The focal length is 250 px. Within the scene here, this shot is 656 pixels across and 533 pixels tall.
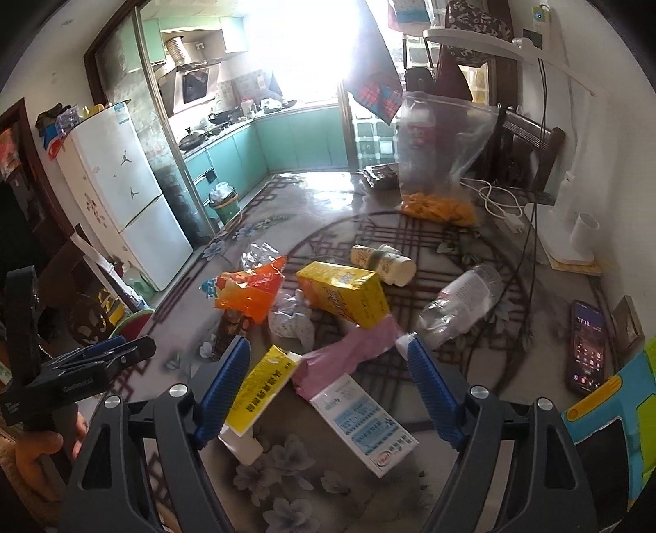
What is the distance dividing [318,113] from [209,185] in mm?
1329

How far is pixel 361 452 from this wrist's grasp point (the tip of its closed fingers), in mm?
148

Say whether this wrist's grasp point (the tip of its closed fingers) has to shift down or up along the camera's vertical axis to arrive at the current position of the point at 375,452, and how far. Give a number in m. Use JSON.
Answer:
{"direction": "down", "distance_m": 0.128}

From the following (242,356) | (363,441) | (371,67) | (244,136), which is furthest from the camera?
(244,136)

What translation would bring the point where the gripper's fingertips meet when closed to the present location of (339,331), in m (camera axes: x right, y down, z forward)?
(0.013, 0.039, 0.213)

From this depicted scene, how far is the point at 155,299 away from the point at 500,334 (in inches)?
82.51

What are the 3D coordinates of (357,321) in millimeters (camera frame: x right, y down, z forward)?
(33, 52, 282)

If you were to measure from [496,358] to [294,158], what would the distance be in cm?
294.0

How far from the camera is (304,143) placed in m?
2.54

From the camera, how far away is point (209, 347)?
13.92 inches

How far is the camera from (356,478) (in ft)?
0.66

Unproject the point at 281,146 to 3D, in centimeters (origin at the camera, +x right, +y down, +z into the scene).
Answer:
(-54.7, -150.8, 263.3)

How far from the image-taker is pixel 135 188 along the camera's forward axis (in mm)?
1296

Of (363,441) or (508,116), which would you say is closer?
(363,441)

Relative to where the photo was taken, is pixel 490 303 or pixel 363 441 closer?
pixel 363 441

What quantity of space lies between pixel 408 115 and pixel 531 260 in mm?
379

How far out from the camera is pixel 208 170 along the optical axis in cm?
199.0

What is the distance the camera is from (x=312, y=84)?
7.859ft

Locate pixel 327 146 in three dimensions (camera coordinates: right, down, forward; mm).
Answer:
(-15, -1420, 2515)

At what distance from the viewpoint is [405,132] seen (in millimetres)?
450

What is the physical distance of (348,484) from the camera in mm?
198

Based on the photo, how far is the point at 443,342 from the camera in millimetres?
286

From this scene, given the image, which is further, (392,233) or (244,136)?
(244,136)

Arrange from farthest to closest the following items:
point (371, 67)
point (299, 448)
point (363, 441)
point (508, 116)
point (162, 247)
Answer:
point (162, 247)
point (371, 67)
point (508, 116)
point (299, 448)
point (363, 441)

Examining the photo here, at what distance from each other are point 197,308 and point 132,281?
5.481 ft

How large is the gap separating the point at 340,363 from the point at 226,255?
0.37m

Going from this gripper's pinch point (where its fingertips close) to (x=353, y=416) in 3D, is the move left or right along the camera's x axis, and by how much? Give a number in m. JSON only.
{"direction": "right", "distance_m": 0.023}
